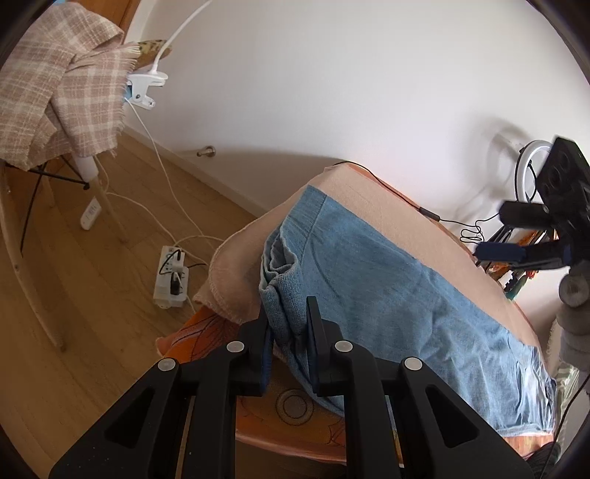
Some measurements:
I want to know how far pixel x=247, y=404 is from the camera. No need to be exact. It's about 4 inches away.
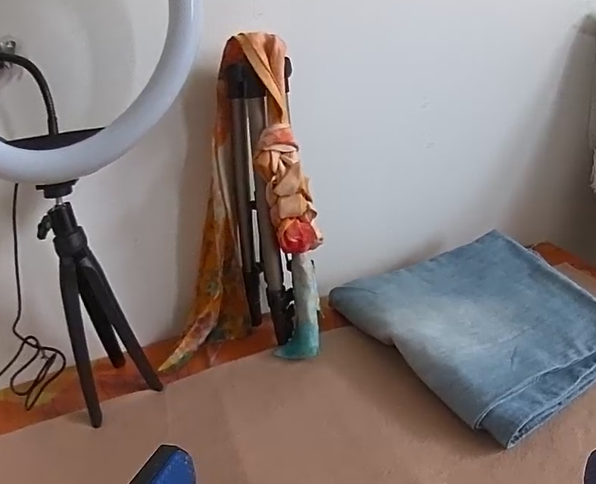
I want to know how far pixel x=188, y=434 is from the camera. No need to be exact. It's about 15 inches away.
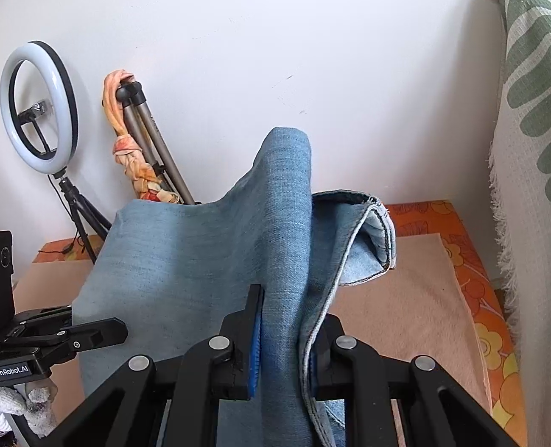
I want to know how far pixel x=83, y=167 is from the camera. No need to be exact. It's about 17 inches away.
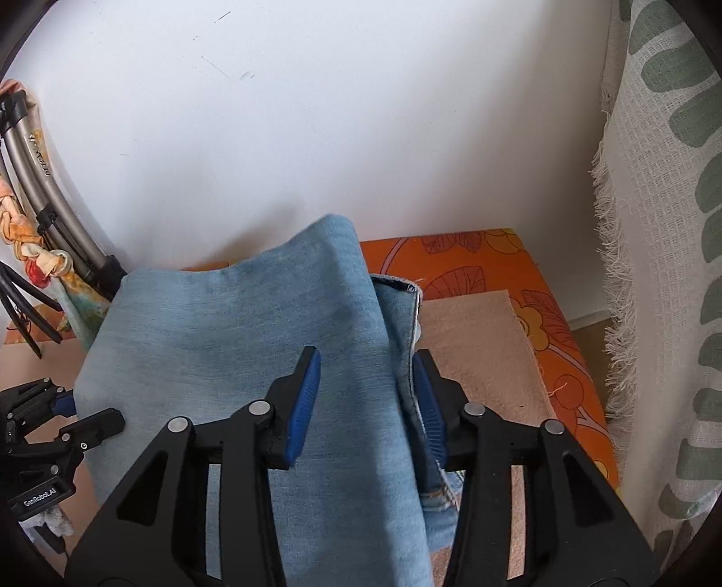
I want to know how far pixel x=302, y=332 is from the camera. No need to be exact. It's about 6 inches away.
